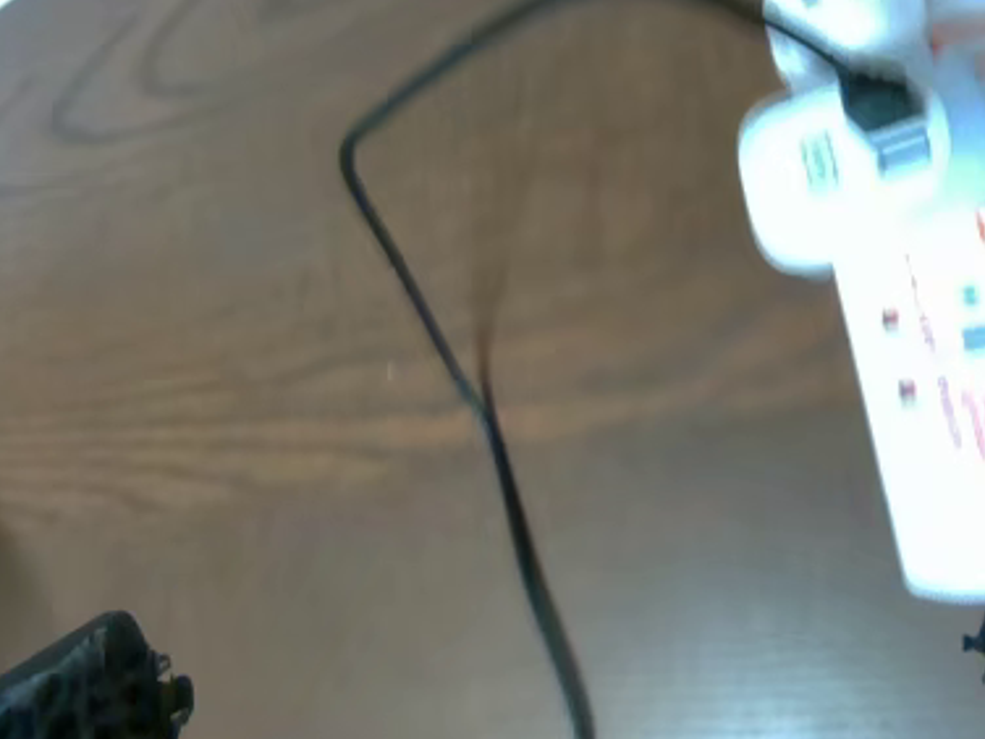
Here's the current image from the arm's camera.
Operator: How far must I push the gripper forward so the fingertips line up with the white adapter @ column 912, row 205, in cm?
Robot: The forward offset of the white adapter @ column 912, row 205 from the gripper's fingertips along the tool axis is 16.9 cm.
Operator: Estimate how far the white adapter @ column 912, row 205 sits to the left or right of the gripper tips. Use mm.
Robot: The horizontal offset in the image from the tool tip to the white adapter @ column 912, row 205 is 105 mm to the right.
